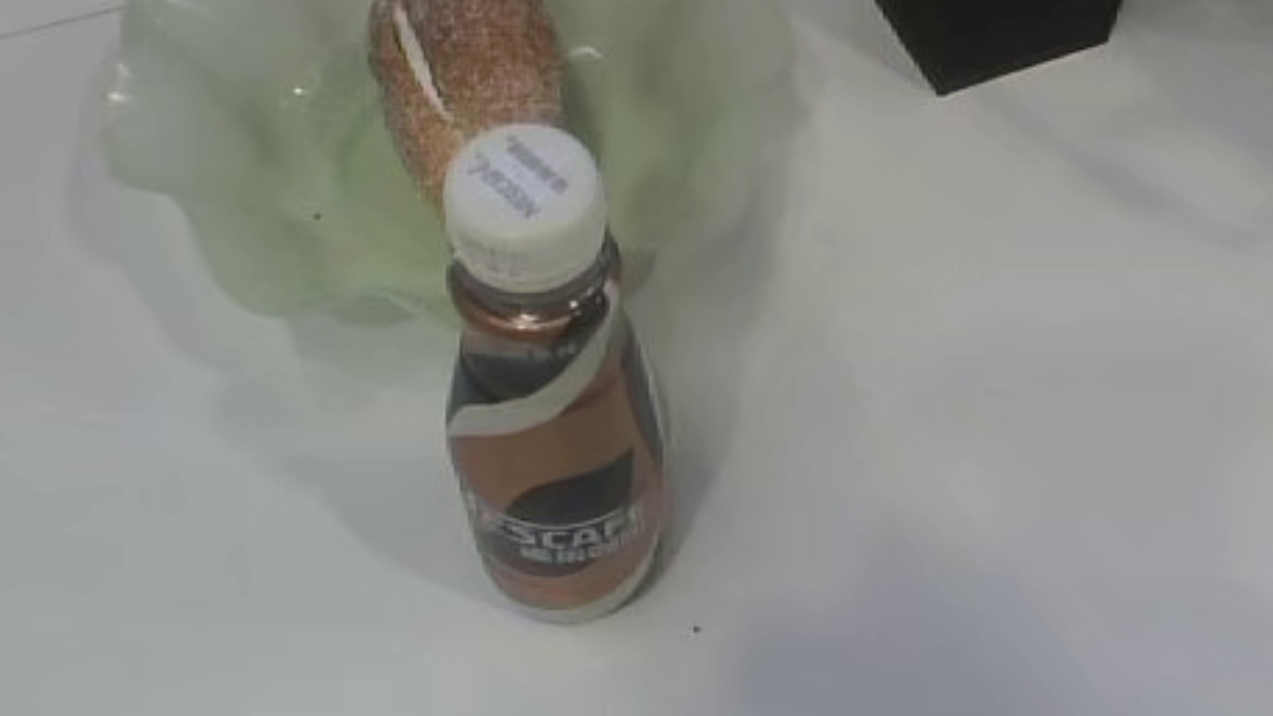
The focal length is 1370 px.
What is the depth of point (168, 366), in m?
0.442
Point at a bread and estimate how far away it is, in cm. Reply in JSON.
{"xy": [463, 45], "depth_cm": 42.3}
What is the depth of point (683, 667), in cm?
39.1
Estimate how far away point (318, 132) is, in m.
0.483
